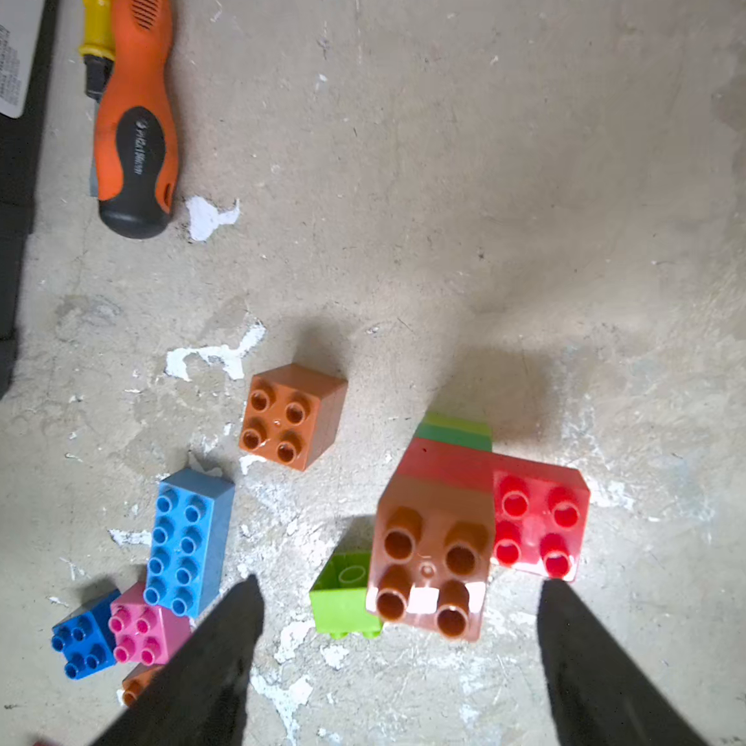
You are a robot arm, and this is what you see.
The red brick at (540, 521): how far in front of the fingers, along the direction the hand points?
~4.7cm
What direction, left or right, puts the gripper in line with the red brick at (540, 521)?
Right
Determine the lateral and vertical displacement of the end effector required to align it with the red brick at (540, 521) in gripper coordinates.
Right: 4.8cm; down: 2.4cm
